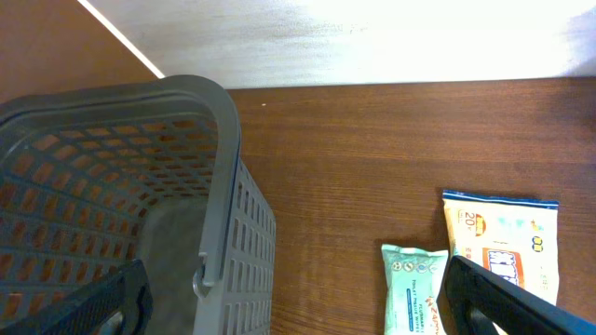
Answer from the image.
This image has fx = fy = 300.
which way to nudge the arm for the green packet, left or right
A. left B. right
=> B
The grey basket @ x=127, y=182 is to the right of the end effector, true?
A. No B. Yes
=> A
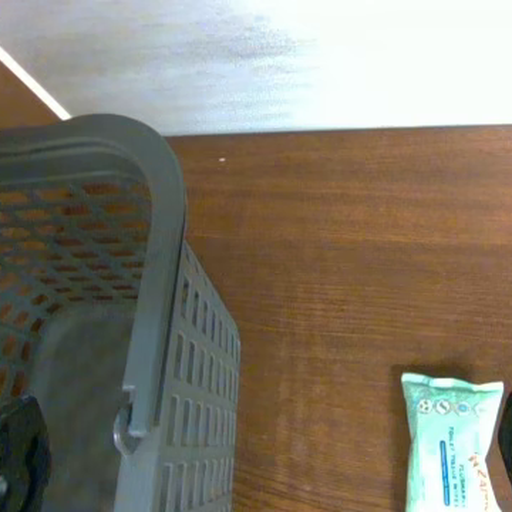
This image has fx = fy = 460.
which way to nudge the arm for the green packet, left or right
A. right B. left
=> A
